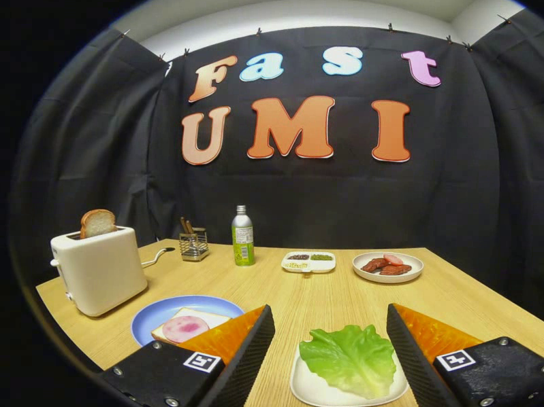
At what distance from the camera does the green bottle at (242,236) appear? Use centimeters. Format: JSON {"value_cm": 65}
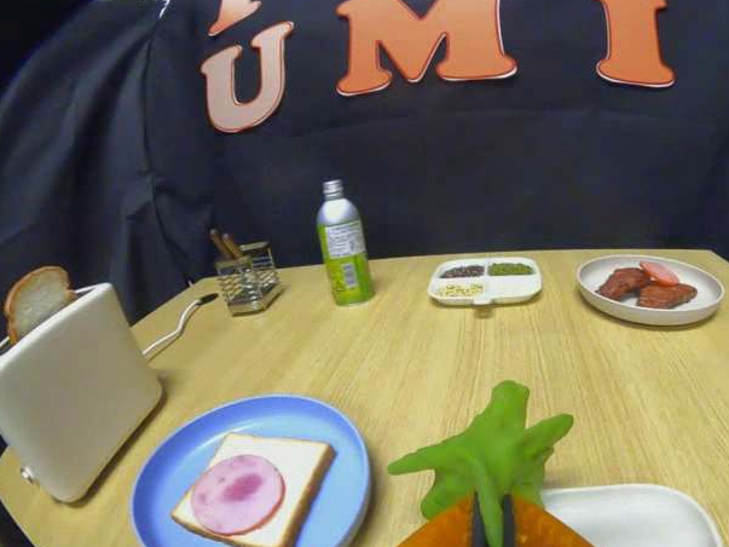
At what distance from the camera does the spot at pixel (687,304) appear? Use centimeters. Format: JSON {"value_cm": 38}
